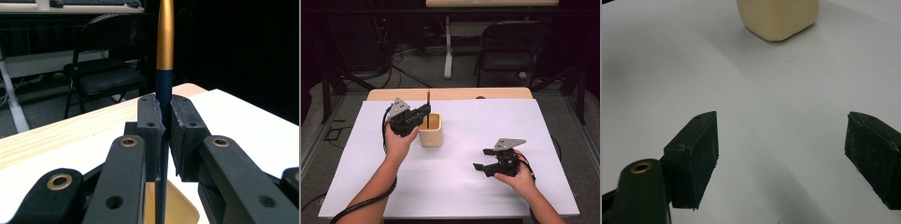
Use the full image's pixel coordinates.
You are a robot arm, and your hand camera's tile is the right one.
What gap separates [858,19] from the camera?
249mm

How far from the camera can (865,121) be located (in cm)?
8.3

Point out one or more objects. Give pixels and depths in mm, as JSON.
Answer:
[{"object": "cup", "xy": [779, 17], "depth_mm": 216}]

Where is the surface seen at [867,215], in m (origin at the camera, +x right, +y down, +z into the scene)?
(0.072, 0.064, 0.120)

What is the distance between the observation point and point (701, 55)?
0.264 meters

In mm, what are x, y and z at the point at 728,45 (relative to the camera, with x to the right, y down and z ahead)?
(-29, -87, 267)

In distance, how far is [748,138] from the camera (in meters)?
0.173

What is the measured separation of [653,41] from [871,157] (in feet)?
1.071

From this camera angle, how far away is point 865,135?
0.080 metres

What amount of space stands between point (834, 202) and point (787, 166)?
0.039 meters

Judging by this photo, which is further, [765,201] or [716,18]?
[716,18]

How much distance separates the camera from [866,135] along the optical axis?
7.9 centimetres

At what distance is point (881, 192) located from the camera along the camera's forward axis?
72mm

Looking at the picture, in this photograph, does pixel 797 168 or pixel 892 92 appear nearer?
pixel 797 168

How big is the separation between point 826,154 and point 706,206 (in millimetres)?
95

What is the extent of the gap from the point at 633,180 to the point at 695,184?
0.063 feet

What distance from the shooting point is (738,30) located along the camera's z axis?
286 millimetres
